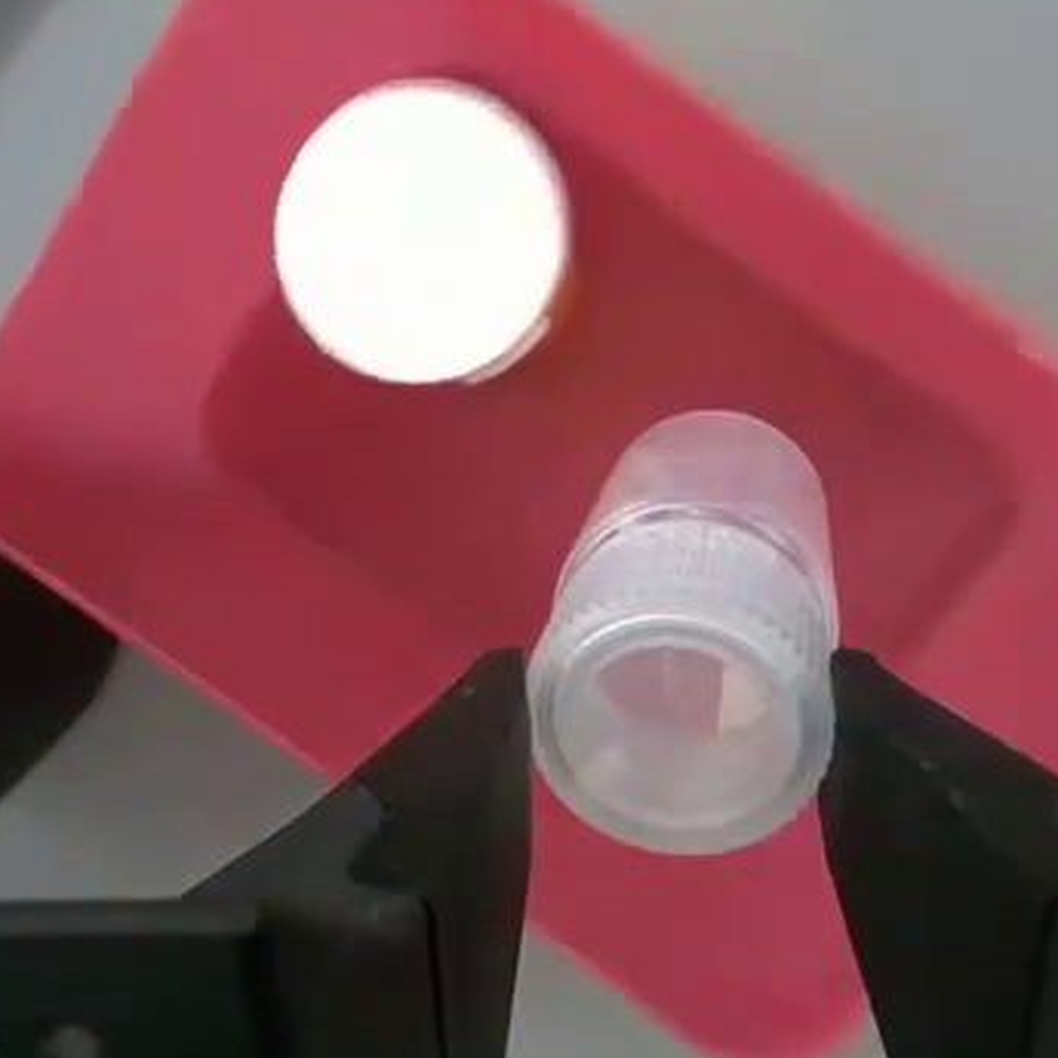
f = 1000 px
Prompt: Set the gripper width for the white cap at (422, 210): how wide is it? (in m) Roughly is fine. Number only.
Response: 0.05

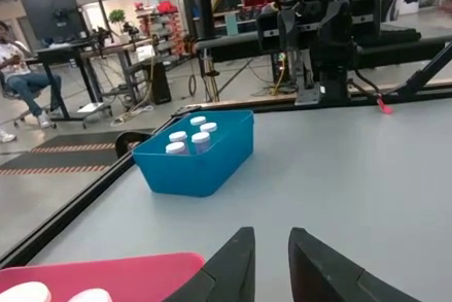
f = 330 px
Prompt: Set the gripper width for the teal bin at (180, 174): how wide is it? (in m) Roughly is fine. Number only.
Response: 0.20

